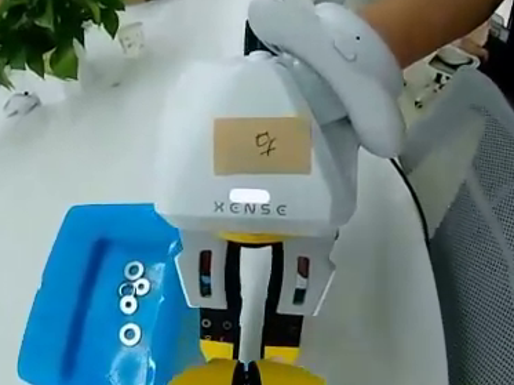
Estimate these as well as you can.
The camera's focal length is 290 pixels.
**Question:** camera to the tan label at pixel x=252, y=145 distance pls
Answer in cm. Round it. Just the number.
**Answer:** 7

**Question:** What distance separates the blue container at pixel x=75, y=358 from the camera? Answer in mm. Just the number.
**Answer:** 210

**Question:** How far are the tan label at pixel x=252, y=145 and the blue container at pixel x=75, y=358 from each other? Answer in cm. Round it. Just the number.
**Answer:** 25

